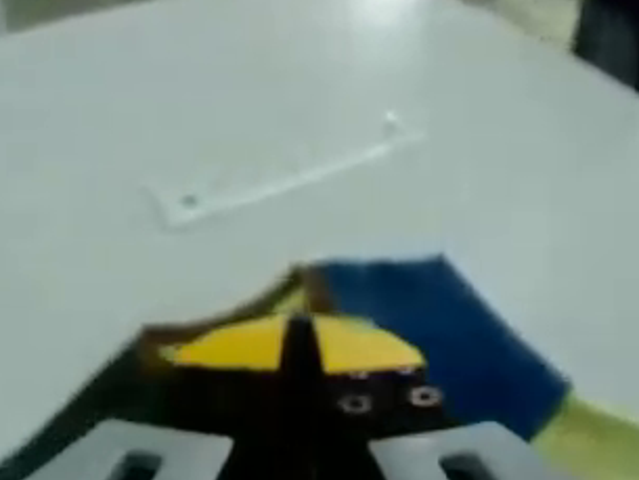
I need to know: is point <72, 426> nearer the camera than point <394, 281> is? Return a boolean.
=> true
Is the distance from the camera to point <225, 189> greater than the distance to point <585, 453>? Return a boolean.
=> true
Okay, point <45, 397> versus point <193, 3>: which one's closer to the camera?
=> point <45, 397>
What distance separates point <476, 59> from the camera, in cm?
=> approximately 62.1 cm
How far is point <394, 281> located from point <193, 3>, in cm?
=> approximately 67.2 cm
